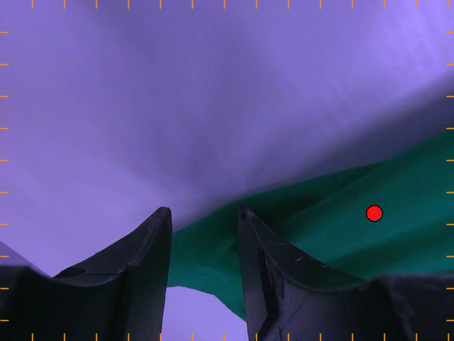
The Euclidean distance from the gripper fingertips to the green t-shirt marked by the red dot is 7 cm.
